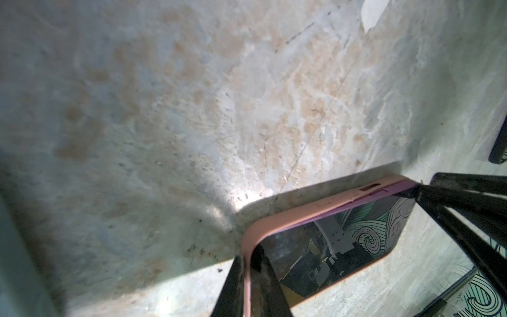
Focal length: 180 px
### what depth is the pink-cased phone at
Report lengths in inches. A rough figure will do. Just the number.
5

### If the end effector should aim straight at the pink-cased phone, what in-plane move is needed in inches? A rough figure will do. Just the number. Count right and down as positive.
(4, -1)

